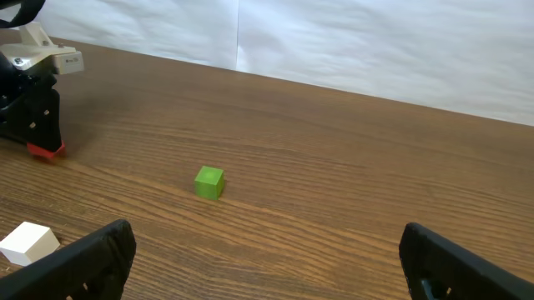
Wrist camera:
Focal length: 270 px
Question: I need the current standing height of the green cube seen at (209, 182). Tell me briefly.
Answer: It's 24 millimetres tall.

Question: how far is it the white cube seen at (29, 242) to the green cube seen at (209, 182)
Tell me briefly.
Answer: Around 166 millimetres.

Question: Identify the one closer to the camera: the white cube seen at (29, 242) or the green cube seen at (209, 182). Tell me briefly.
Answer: The white cube, it seems.

